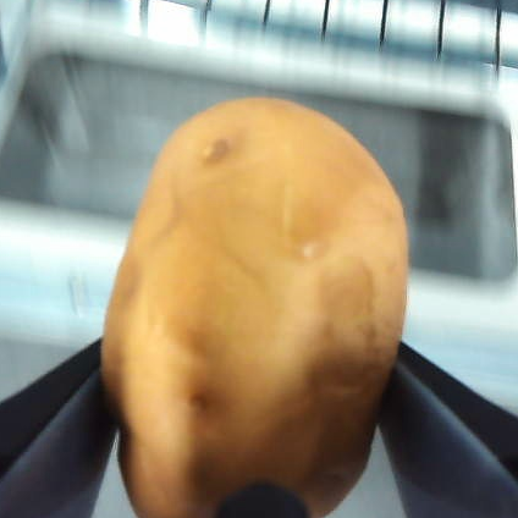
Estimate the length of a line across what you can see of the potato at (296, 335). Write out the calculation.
Real size ≈ 5.3 cm
Edges: (114, 287), (395, 361)
Size in pixels = √((395 - 114)² + (361 - 287)²) = 291 px
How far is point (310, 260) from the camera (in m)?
0.084
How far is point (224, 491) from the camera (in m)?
0.084
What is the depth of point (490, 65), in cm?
27.5
